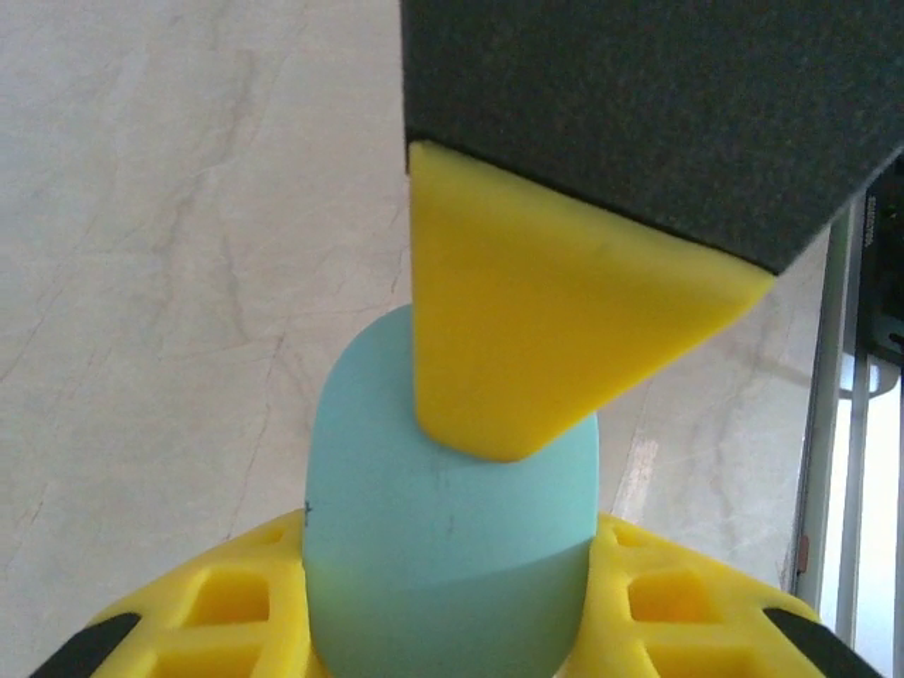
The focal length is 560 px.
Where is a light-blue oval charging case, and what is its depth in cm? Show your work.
Location: (447, 557)
Edge pixels: (307, 489), (596, 500)
Apparent size = √((596 − 307)² + (500 − 489)²) = 289 px
Actual size ≈ 3.9 cm
Distance from the camera = focal length × actual size / apparent size = 560 × 3.9 / 289 = 7.6 cm
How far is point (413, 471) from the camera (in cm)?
7.2
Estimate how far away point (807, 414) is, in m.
0.31
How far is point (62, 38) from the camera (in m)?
0.33
